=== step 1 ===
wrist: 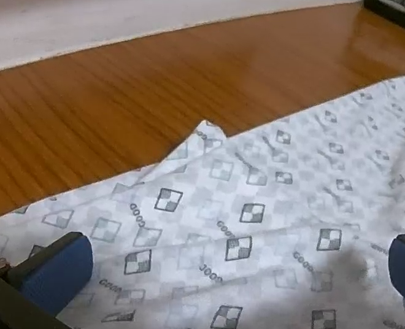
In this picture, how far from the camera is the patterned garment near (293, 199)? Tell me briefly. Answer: Roughly 20.8 centimetres.
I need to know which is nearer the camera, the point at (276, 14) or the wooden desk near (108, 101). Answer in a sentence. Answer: The wooden desk near (108, 101) is nearer the lens.
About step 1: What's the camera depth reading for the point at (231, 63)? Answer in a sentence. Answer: The depth is 33.3 centimetres.
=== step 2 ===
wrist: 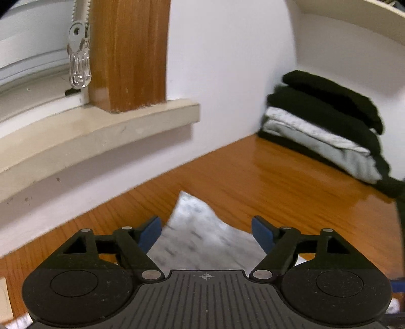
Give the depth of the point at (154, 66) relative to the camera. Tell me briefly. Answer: 19.7 centimetres.
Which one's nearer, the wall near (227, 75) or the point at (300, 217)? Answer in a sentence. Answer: The nearer one is the point at (300, 217).
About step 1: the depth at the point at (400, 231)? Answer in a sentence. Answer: That's 20.5 centimetres.
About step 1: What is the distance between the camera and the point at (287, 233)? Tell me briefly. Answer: 18.4 centimetres.
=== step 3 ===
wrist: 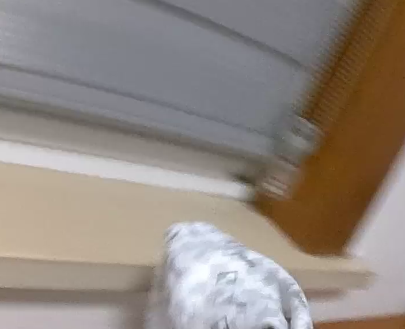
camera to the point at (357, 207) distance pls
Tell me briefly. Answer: About 43.7 centimetres.
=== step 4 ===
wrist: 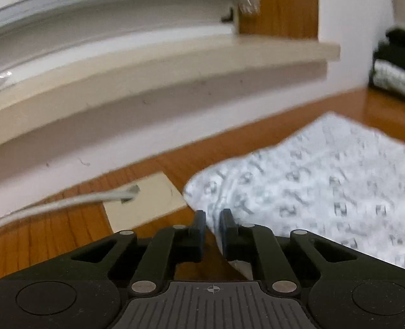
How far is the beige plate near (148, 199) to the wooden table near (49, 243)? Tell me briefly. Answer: About 10.2 centimetres.
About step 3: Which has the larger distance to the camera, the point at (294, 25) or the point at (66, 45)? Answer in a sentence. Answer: The point at (294, 25) is further away.
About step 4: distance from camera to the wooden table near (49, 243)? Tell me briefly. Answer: Close to 16.9 centimetres.
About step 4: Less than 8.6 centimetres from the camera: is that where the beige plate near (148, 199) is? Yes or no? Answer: no
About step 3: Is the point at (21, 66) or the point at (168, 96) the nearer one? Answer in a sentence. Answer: That's the point at (21, 66).
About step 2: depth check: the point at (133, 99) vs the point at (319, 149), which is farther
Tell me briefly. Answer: Farther: the point at (319, 149)
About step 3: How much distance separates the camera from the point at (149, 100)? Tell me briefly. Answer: About 37.3 centimetres from the camera.
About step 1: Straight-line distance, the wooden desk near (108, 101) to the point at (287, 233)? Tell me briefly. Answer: Close to 12.9 centimetres.
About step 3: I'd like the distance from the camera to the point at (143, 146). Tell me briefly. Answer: Looks like 42.0 centimetres.
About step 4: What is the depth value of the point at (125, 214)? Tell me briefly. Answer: 19.8 centimetres or so.
